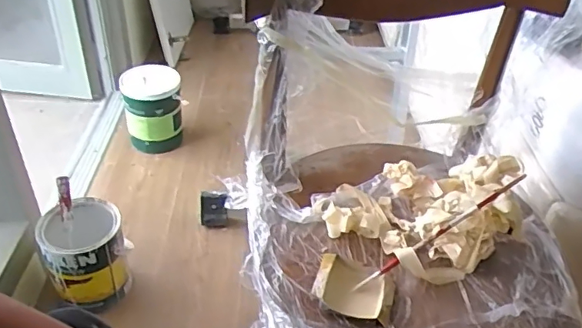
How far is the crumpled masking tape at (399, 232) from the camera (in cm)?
77.2
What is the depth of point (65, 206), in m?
1.09
